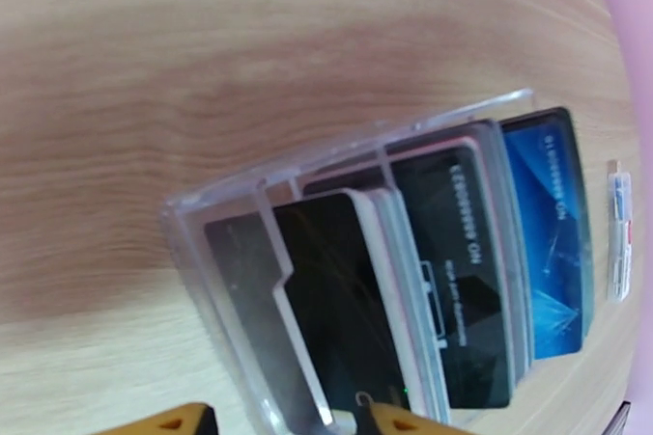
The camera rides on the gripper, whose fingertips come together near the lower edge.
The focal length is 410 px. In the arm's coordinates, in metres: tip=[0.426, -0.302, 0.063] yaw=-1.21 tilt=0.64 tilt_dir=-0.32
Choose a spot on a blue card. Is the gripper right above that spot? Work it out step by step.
Blue card: at (539, 141)
Going straight down, the gripper lands at: (224, 357)
Offset right in the picture ~ 0.077 m
Offset up in the picture ~ 0.073 m
Picture right, in the arm's axes = (cos(yaw), sin(yaw)) = (cos(-1.21), sin(-1.21)) = (0.353, -0.936)
Picture up, in the arm's axes = (-sin(yaw), cos(yaw)) = (0.936, 0.353)
Move = offset right * picture right + offset up * picture up = 0.077 * (0.353, -0.936) + 0.073 * (0.936, 0.353) = (0.096, -0.046) m
New position = tip + move = (0.426, -0.302) + (0.096, -0.046) = (0.522, -0.348) m
Length of the move = sqrt(0.096**2 + (-0.046)**2) = 0.106 m
Lined up (within 0.02 m)? 0.106 >= 0.02, so no
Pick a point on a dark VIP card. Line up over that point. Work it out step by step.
Dark VIP card: at (435, 175)
Going straight down, the gripper lands at: (224, 357)
Offset right in the picture ~ 0.037 m
Offset up in the picture ~ 0.060 m
Picture right, in the arm's axes = (cos(yaw), sin(yaw)) = (cos(-1.21), sin(-1.21)) = (0.353, -0.936)
Picture up, in the arm's axes = (-sin(yaw), cos(yaw)) = (0.936, 0.353)
Move = offset right * picture right + offset up * picture up = 0.037 * (0.353, -0.936) + 0.060 * (0.936, 0.353) = (0.069, -0.013) m
New position = tip + move = (0.426, -0.302) + (0.069, -0.013) = (0.495, -0.315) m
Length of the move = sqrt(0.069**2 + (-0.013)**2) = 0.070 m
Lined up to begin with (within 0.02 m)? 0.070 >= 0.02, so no
